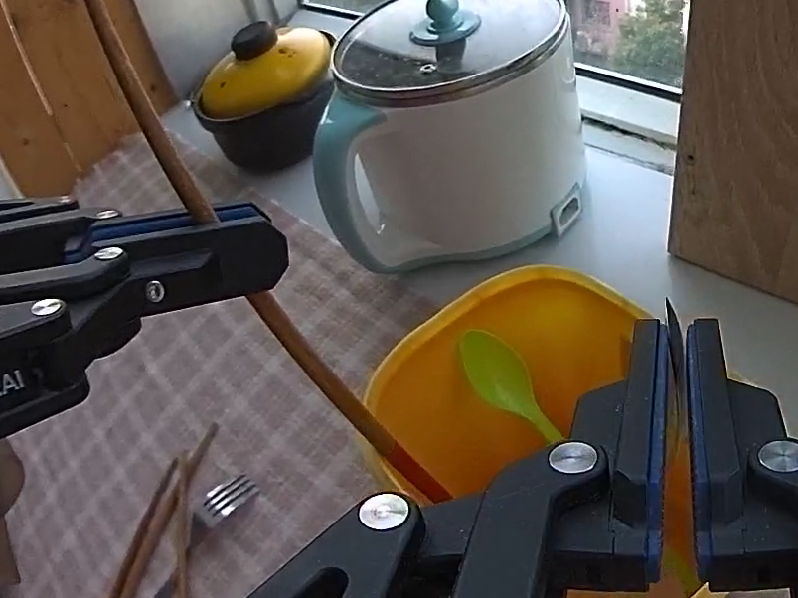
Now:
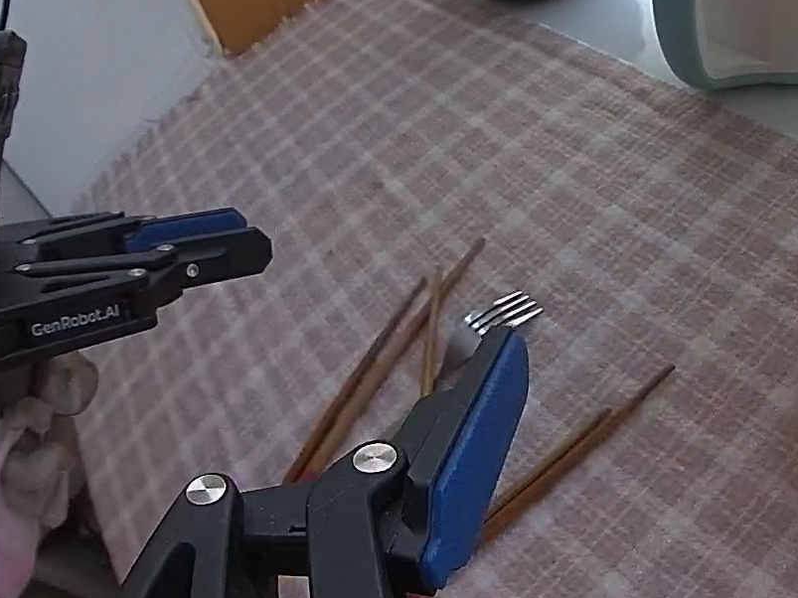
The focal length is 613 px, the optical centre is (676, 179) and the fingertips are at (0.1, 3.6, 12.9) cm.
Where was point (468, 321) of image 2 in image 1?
[208, 498]
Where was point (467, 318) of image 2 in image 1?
[207, 495]
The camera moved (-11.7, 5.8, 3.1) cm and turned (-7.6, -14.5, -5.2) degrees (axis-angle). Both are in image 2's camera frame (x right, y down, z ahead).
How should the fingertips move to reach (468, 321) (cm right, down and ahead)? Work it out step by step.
Match in image 1: (208, 498)
Lens distortion: too large to triangulate
Depth ≈ 30.7 cm
Right of the camera ≈ -11.1 cm
Down from the camera ≈ 7.6 cm
Offset = (right, down, depth) − fingertips = (-11.1, 7.6, 30.7) − (0.1, 3.6, 12.9) = (-11.2, 4.0, 17.8) cm
Is that point where the fingertips would close? no
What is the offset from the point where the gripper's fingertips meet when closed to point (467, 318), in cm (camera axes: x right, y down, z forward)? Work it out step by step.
Match in image 1: (207, 495)
Lens distortion: too large to triangulate
Depth ≈ 30.9 cm
Right of the camera ≈ -11.2 cm
Down from the camera ≈ 7.4 cm
Offset = (right, down, depth) − fingertips = (-11.2, 7.4, 30.9) − (0.1, 3.6, 12.9) = (-11.3, 3.8, 18.0) cm
Is that point where the fingertips would close? no
